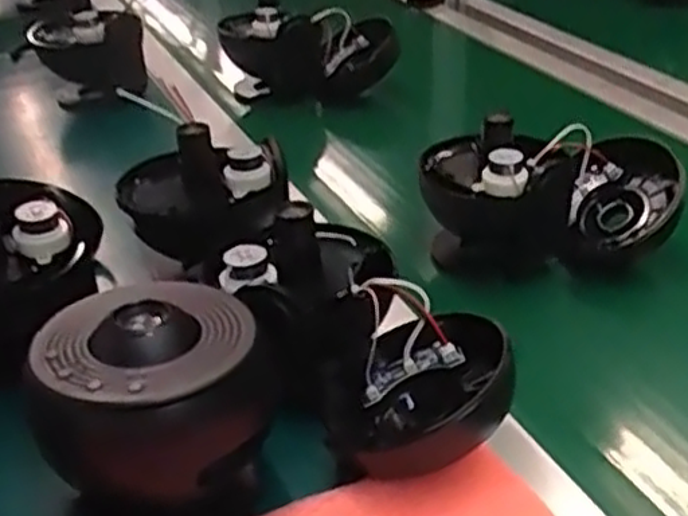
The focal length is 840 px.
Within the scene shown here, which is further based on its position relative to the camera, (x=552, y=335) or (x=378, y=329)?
(x=552, y=335)

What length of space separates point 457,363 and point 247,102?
553 mm

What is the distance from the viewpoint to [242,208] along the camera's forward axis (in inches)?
23.36

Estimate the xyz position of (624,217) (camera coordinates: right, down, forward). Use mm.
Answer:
(217, -32, 646)

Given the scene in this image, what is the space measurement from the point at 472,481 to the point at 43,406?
213 millimetres

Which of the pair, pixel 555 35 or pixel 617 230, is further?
pixel 555 35

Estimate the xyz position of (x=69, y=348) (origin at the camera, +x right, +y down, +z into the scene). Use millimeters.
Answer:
(-125, 42, 392)

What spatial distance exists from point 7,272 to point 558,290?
0.385m

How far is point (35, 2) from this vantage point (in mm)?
1303

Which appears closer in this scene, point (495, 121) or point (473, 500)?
point (473, 500)

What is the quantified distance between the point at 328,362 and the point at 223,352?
0.115 meters

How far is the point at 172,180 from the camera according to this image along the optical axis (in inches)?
25.18

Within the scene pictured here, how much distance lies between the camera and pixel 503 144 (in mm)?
606

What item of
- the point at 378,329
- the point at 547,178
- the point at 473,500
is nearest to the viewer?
the point at 473,500

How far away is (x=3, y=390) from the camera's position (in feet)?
1.787

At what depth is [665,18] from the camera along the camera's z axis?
1.240 m

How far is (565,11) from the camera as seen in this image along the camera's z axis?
1488 millimetres

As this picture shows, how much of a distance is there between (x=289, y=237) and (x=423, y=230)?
326mm

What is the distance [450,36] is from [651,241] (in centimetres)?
73.6

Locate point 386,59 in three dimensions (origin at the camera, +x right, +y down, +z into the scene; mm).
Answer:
(46, -210, 915)

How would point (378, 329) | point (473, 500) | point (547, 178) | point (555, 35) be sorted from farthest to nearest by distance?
point (555, 35) → point (547, 178) → point (378, 329) → point (473, 500)

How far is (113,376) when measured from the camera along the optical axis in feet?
1.243

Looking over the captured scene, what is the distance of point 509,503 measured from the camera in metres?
0.418
